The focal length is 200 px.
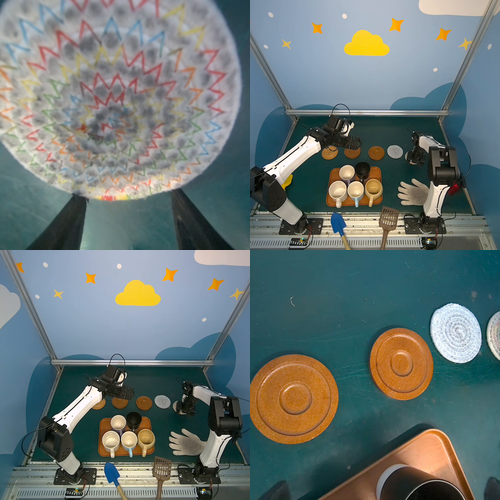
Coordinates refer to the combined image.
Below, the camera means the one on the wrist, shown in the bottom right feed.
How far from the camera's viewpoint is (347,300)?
30.4 cm

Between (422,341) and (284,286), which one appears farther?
(422,341)

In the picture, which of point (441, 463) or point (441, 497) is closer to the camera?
point (441, 497)

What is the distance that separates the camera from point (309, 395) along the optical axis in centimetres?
27.0

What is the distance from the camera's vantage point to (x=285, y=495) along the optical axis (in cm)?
9.0

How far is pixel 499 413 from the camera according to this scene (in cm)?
35.7

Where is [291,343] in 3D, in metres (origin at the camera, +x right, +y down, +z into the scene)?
(-0.114, -0.041, 0.276)

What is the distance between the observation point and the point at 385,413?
29.9 cm

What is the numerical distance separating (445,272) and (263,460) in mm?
405

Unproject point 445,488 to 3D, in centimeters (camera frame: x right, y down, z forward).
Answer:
(8.1, 12.1, 21.9)

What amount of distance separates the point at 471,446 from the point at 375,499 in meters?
0.183

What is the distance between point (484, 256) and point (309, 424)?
44.9 cm

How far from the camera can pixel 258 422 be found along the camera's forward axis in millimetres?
249

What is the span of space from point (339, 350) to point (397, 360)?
8.9cm

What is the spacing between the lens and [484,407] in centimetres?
35.0

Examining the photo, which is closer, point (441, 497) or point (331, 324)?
point (441, 497)

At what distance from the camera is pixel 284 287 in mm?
282
